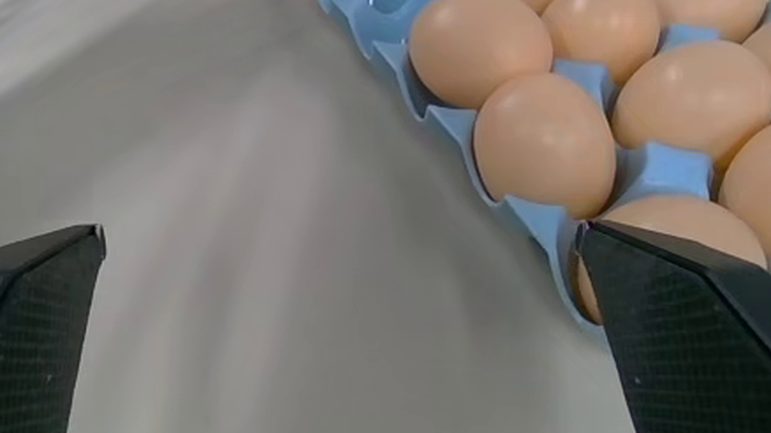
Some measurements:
Tell me how far into the scene the egg near [543, 146] sits, measured from the camera. [m]
0.21 m
Before I do anything, I need to know how wide the egg near [543, 146] is. [m]
0.04 m
